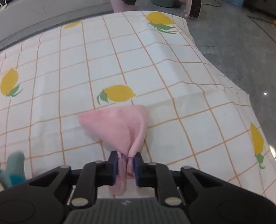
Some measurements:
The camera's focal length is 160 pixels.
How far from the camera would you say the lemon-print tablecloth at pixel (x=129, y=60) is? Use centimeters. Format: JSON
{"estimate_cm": 23.7}
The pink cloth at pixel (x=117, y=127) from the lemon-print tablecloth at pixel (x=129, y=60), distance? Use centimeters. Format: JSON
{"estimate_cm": 13.0}
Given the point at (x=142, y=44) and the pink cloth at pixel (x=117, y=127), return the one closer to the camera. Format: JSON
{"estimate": "pink cloth at pixel (x=117, y=127)"}
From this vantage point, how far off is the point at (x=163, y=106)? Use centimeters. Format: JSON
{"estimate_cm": 19.4}
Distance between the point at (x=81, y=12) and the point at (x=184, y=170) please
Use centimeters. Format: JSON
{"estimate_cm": 144.8}
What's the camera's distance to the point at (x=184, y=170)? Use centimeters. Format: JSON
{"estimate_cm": 8.5}
